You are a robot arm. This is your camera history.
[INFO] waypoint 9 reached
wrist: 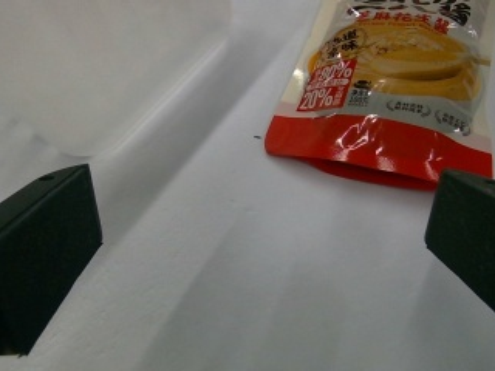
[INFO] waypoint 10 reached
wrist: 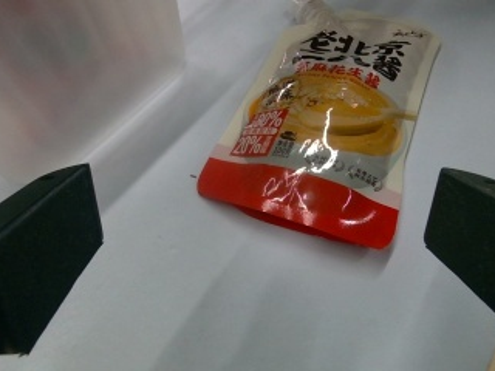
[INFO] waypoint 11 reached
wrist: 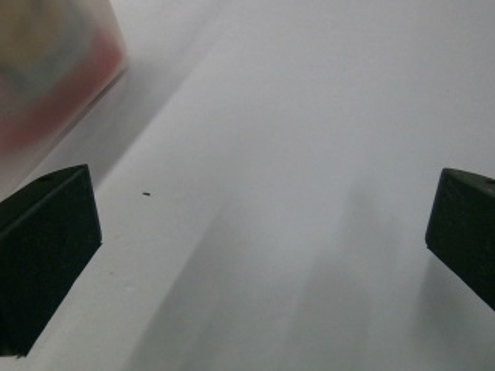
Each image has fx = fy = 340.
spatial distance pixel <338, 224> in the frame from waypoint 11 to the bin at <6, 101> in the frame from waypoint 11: 144 mm
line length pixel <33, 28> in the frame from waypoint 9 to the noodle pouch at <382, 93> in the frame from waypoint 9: 137 mm
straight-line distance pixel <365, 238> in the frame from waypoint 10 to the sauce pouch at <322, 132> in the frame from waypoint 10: 52 mm
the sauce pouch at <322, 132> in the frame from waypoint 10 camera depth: 155 mm
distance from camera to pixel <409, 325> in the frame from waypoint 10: 127 mm
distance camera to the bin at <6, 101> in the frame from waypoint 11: 136 mm
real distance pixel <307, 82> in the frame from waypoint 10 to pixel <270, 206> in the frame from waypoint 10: 72 mm
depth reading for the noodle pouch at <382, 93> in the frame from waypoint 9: 145 mm
